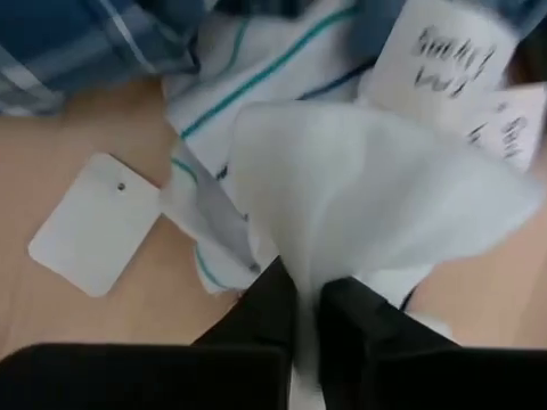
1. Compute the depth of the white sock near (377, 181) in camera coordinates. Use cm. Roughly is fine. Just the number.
10
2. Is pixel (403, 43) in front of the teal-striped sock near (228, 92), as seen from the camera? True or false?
True.
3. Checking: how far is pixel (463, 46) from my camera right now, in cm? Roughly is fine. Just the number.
10
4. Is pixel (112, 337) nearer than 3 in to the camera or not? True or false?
False.
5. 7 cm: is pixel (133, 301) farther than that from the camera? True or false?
True.
